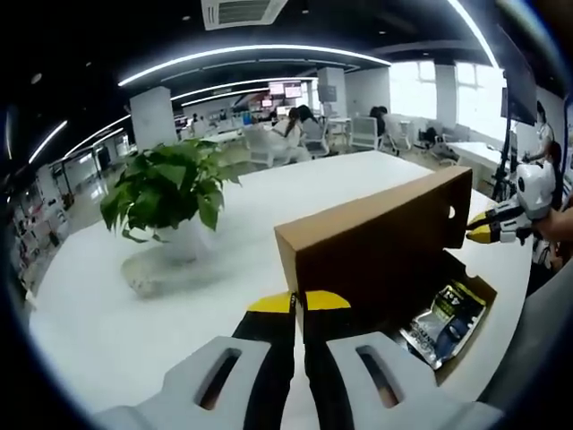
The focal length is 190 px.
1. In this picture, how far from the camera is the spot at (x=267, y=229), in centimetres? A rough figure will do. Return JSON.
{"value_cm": 54}
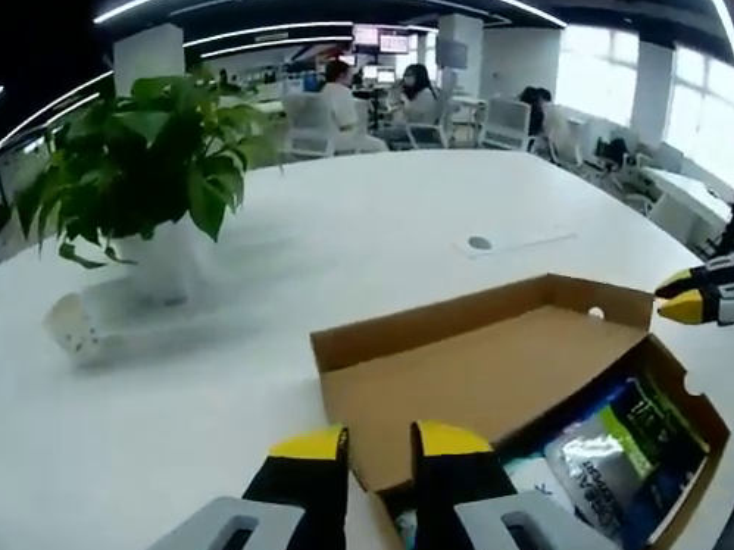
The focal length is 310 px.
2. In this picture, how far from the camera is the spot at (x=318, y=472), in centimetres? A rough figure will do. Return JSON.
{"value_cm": 8}
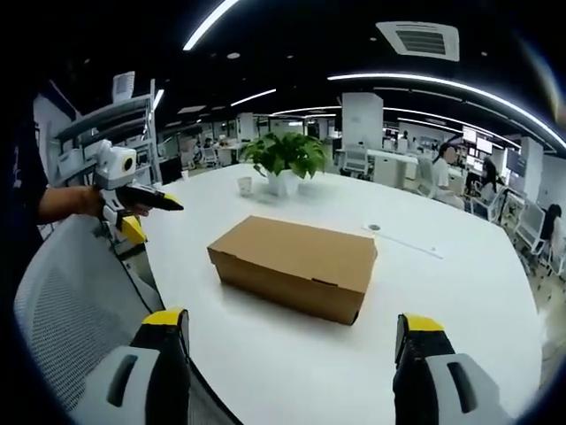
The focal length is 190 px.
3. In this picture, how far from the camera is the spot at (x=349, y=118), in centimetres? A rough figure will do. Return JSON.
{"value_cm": 461}
